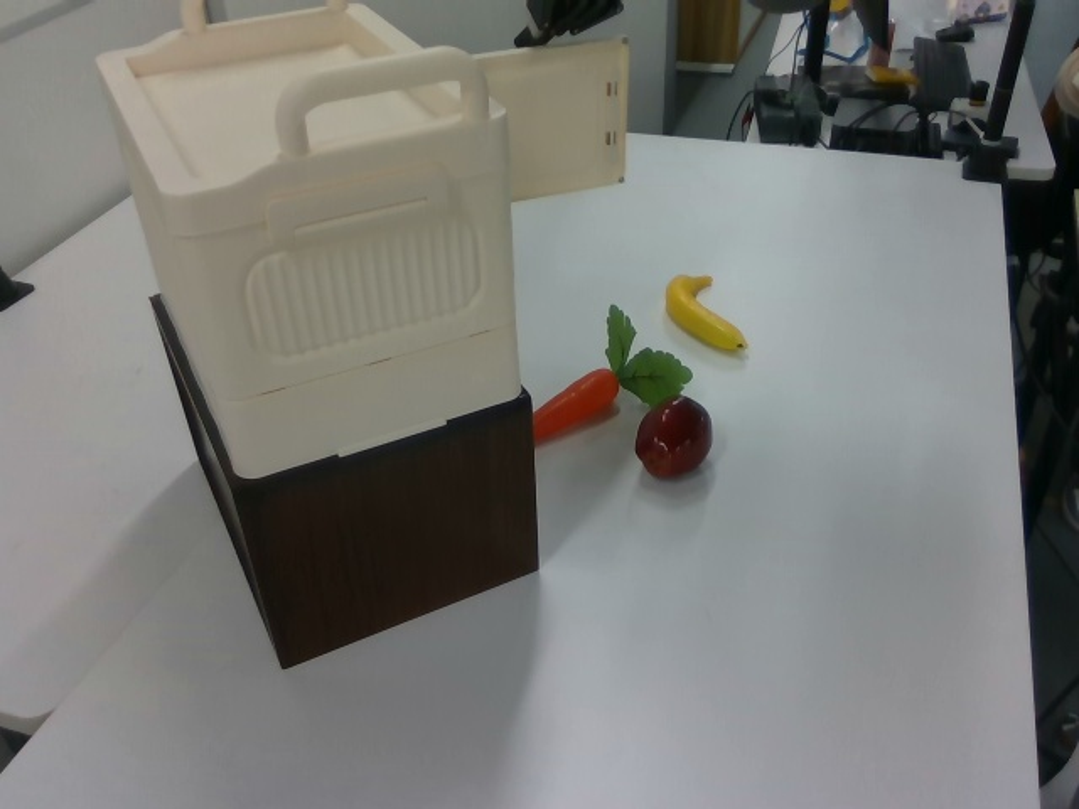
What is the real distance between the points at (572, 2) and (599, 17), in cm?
6.1
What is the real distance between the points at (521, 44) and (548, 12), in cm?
5.8
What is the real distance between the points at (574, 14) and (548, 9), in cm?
3.2
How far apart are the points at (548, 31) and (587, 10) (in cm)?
4.2
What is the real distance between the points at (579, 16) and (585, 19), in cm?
1.2
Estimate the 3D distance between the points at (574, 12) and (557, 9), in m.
0.017
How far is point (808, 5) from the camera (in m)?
0.831
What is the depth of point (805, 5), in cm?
83.1
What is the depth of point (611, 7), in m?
1.024
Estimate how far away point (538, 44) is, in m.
1.030
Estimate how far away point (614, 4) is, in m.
1.027
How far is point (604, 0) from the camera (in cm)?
98.9
